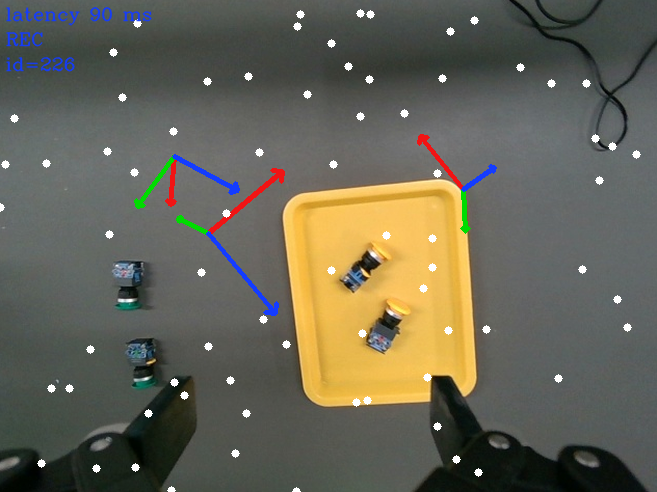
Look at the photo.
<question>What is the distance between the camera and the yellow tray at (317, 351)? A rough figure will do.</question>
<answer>64 cm.</answer>
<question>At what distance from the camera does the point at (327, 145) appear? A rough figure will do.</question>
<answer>61 cm.</answer>
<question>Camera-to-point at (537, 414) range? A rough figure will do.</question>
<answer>61 cm.</answer>
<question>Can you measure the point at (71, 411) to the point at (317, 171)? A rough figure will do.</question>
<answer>60 cm.</answer>
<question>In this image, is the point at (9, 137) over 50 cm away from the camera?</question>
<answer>Yes.</answer>
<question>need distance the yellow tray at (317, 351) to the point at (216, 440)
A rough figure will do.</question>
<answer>24 cm.</answer>
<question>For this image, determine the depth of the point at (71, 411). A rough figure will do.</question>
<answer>70 cm.</answer>
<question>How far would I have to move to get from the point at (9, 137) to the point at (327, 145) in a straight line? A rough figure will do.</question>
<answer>53 cm.</answer>
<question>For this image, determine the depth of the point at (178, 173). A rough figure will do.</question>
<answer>64 cm.</answer>
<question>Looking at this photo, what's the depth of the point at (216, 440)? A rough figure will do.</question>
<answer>68 cm.</answer>
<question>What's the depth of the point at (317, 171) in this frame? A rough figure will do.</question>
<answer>61 cm.</answer>
